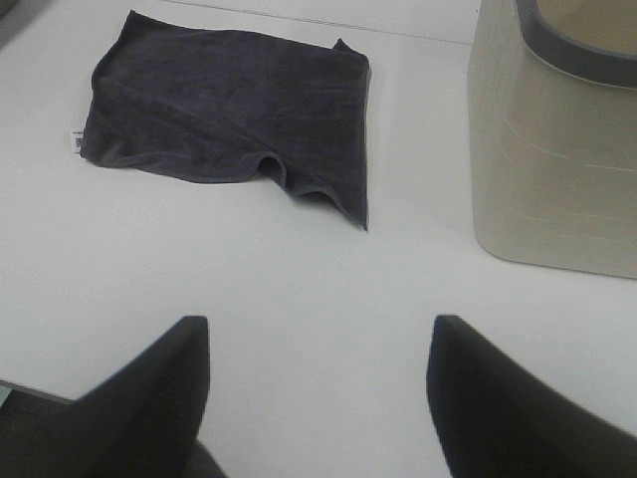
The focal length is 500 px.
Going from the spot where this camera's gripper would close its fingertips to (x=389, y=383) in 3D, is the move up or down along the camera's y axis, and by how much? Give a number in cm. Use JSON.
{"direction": "down", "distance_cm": 9.1}

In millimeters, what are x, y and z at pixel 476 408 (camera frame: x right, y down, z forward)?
(29, 34, 92)

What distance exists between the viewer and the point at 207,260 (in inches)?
17.60

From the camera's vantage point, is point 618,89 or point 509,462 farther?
point 618,89

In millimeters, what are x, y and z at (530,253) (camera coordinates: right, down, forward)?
(182, 27, 431)

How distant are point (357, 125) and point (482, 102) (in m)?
0.137

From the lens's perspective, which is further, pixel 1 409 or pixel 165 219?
pixel 165 219

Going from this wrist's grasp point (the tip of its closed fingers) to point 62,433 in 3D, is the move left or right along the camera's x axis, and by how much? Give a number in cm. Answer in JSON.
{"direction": "left", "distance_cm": 3.6}

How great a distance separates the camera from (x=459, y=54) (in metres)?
0.656

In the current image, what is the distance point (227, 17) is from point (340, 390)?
0.547 m

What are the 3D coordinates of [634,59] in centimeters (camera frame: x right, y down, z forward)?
(17.6, -9.0, 28.0)

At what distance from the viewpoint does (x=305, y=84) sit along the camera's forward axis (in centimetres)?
60.6

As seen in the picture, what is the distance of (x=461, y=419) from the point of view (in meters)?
0.100

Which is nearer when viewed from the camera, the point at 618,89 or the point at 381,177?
the point at 618,89

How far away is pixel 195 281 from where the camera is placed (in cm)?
43.4

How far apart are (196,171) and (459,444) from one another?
451 mm

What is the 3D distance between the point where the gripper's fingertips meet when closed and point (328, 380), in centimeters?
27.2

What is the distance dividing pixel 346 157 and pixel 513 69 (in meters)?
0.207

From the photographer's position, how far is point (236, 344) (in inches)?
15.62

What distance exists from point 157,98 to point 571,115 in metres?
0.434

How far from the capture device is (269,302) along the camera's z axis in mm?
420

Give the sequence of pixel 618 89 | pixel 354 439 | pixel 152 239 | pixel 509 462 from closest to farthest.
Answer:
pixel 509 462 → pixel 618 89 → pixel 354 439 → pixel 152 239

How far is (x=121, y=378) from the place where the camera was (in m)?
0.087

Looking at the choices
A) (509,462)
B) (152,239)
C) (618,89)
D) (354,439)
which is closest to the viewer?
(509,462)

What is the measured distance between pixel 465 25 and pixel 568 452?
724mm

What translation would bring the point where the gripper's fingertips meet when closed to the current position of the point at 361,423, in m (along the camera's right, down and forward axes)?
(0.031, 0.113, 0.237)

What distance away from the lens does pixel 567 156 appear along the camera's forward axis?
343 millimetres
